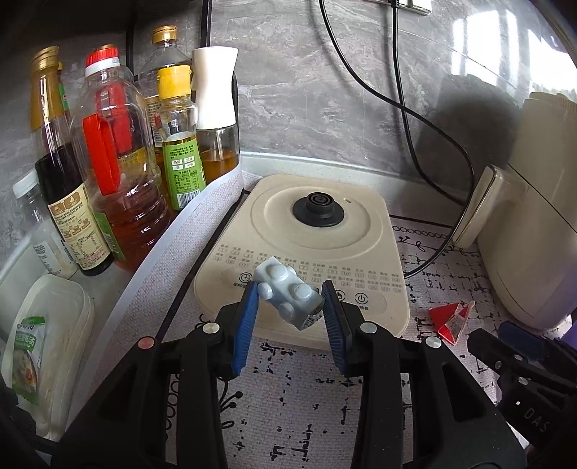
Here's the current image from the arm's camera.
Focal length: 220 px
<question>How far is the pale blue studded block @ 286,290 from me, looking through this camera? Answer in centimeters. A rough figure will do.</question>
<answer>11</answer>
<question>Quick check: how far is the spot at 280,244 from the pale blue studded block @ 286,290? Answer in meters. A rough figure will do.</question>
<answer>0.09</answer>
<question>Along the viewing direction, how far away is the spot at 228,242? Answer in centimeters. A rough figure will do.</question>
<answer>20</answer>
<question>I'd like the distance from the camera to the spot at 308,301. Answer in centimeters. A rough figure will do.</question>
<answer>11</answer>
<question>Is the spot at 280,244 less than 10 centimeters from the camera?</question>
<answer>no</answer>
